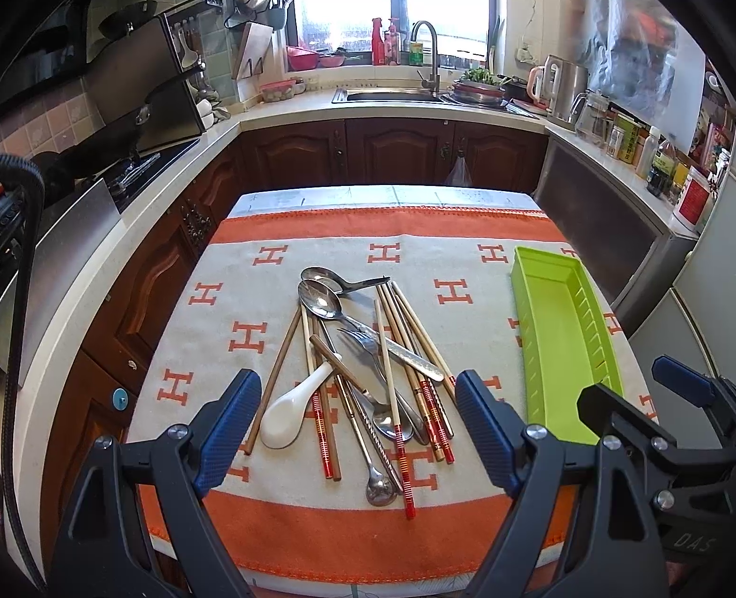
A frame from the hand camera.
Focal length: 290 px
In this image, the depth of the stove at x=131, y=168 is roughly 51.3 cm.
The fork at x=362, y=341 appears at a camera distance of 32.3 cm.
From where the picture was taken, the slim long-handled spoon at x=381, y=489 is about 21.8 cm away.
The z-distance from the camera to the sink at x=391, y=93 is 101.3 cm.
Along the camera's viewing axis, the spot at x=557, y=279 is 38.3 cm out.
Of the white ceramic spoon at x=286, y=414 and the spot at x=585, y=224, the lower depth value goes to the white ceramic spoon at x=286, y=414.
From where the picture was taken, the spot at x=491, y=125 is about 80.9 cm away.
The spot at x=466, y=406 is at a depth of 10.3 cm.
